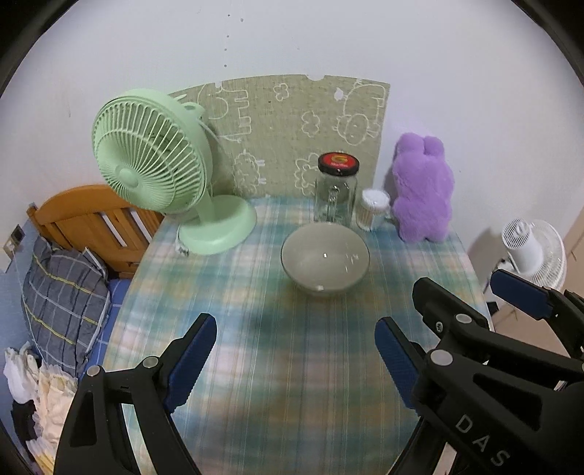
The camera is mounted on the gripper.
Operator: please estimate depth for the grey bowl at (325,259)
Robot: 36.2 centimeters
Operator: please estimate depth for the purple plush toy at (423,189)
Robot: 35.8 centimeters
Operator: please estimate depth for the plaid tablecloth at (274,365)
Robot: 28.3 centimeters
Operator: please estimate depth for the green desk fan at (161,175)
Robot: 22.8 centimeters
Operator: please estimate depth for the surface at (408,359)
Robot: 7.1 centimeters
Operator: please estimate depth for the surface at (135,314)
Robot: 32.6 centimeters
